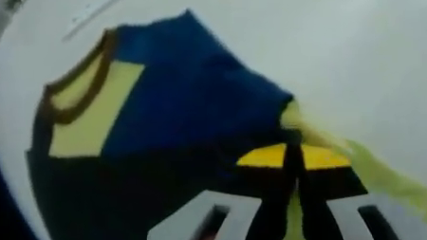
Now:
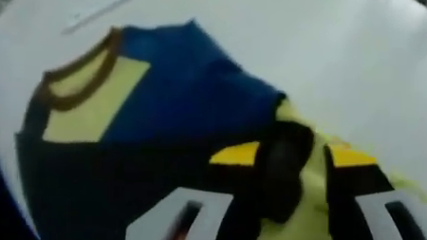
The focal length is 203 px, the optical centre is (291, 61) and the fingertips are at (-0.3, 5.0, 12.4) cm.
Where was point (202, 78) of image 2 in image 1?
[200, 77]
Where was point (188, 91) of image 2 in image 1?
[184, 95]
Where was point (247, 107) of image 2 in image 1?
[249, 107]
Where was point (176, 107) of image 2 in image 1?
[172, 114]
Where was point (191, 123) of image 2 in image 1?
[189, 131]
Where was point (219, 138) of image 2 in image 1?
[222, 141]
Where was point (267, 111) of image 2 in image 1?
[271, 111]
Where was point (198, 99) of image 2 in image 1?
[195, 103]
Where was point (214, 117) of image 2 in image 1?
[213, 123]
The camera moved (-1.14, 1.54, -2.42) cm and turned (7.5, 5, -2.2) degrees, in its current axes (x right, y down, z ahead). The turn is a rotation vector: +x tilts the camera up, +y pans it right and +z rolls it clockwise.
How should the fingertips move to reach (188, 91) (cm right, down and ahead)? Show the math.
Same point in image 1: (184, 95)
Lens distortion: significant, but it mostly cancels in the depth
With the camera's turn undone = (184, 95) rotated by (-7.5, -5, 2.2) degrees = (154, 121)
Parallax in x = 154 − 188 = -34 px
Pixels from centre = 154 − 291 = -137 px
Depth = (focal length × move right − pixels from centre × move ahead) ÷ parallax = (203 × (-1.14) − (-137) × (-2.42)) ÷ (-34) = (-231.42 − 331.54) ÷ (-34) = -562.96 ÷ (-34) = 16.6 cm
Right of the camera ≈ -9.4 cm
Down from the camera ≈ 2.7 cm
From the fingertips = (right, down, depth) − fingertips = (-9.4, 2.7, 16.6) − (-0.3, 5.0, 12.4) = (-9.1, -2.3, 4.2) cm
Is that point where the fingertips would close? no
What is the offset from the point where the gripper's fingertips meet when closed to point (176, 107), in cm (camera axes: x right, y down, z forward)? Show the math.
Same point in image 1: (172, 114)
Lens distortion: significant, but it mostly cancels in the depth
With the camera's turn undone = (172, 114) rotated by (-7.5, -5, 2.2) degrees = (138, 142)
Parallax in x = 138 − 176 = -38 px
Pixels from centre = 138 − 291 = -153 px
Depth = (focal length × move right − pixels from centre × move ahead) ÷ parallax = (203 × (-1.14) − (-153) × (-2.42)) ÷ (-38) = (-231.42 − 370.26) ÷ (-38) = -601.68 ÷ (-38) = 15.8 cm
Right of the camera ≈ -10.4 cm
Down from the camera ≈ 4.1 cm
From the fingertips = (right, down, depth) − fingertips = (-10.4, 4.1, 15.8) − (-0.3, 5.0, 12.4) = (-10.1, -0.9, 3.4) cm
Is that point where the fingertips would close? no
